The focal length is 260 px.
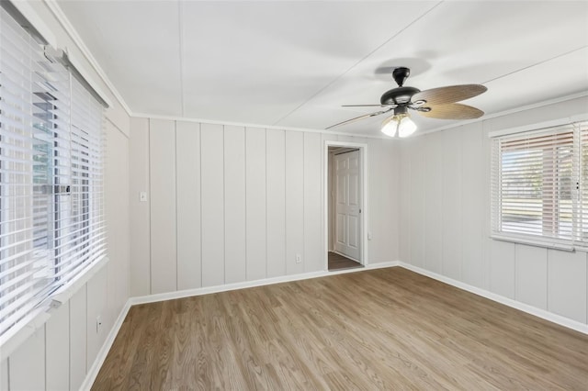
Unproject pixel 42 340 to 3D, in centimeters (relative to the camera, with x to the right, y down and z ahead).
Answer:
(-120, 69, 123)

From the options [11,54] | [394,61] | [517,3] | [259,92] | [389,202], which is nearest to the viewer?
[11,54]

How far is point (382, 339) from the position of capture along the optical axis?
95.0 inches

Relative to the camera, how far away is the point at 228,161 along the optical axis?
3.61 meters

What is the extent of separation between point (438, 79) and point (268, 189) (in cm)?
246

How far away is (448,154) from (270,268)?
3138 mm

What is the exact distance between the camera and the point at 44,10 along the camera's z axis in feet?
4.13

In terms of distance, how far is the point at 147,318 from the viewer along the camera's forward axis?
110 inches

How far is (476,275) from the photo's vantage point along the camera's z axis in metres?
3.47

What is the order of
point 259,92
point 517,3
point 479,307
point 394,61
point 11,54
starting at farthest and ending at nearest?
point 479,307, point 259,92, point 394,61, point 517,3, point 11,54

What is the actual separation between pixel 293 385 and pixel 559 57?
3051 millimetres

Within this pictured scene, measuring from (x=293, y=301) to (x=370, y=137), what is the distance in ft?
9.83

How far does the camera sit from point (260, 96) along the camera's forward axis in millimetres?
2631

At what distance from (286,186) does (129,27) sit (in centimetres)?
271

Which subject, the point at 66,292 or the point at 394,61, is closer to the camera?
the point at 66,292

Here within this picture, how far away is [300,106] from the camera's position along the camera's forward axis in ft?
9.73

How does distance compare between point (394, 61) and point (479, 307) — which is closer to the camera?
point (394, 61)

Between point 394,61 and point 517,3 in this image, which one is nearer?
point 517,3

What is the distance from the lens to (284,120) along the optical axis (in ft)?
11.6

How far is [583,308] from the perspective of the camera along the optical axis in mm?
2510

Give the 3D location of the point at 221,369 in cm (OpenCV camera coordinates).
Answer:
(-56, 135, 201)

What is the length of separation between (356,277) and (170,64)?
368cm

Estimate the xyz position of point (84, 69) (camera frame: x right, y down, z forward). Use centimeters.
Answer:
(-135, -81, 167)
